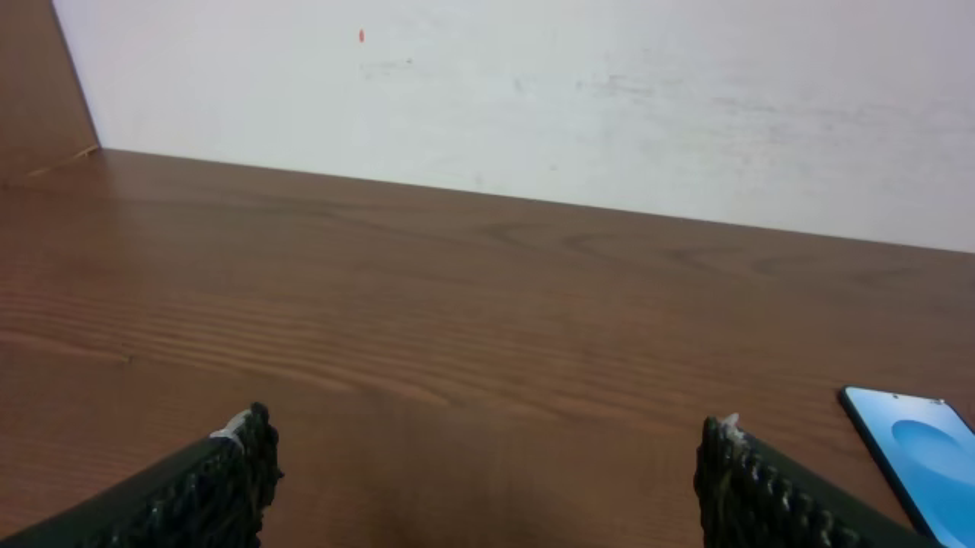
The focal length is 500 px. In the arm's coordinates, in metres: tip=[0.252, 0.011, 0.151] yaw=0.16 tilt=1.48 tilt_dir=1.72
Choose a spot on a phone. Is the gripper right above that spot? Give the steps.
Phone: at (916, 433)
Where the gripper would land: below the picture
Error right in the picture ~ 0.295 m
Error up in the picture ~ 0.159 m
Picture right, in the arm's axes = (cos(yaw), sin(yaw)) = (cos(0.16), sin(0.16)) = (0.987, 0.159)
Picture up, in the arm's axes = (-sin(yaw), cos(yaw)) = (-0.159, 0.987)
Move = error right * picture right + error up * picture up = 0.295 * (0.987, 0.159) + 0.159 * (-0.159, 0.987) = (0.266, 0.204) m
New position = tip + move = (0.252, 0.011) + (0.266, 0.204) = (0.518, 0.215) m
Distance to move = sqrt(0.266**2 + 0.204**2) = 0.335 m
Lined up (within 0.02 m)? 0.335 >= 0.02, so no
